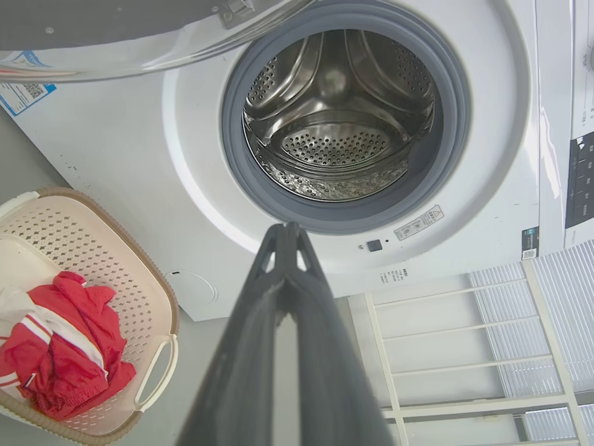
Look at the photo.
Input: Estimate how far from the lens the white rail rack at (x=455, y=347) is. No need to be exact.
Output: Approx. 189 centimeters.
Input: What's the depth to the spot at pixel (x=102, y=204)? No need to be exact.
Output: Approx. 53 centimeters.
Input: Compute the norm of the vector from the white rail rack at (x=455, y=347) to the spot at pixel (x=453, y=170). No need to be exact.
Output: Approx. 183 centimeters.
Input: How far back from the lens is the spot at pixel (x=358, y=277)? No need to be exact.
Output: Approx. 57 centimeters.
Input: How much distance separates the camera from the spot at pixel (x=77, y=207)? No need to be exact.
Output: Approx. 41 centimeters.
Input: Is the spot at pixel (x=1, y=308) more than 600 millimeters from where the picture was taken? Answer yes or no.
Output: No.
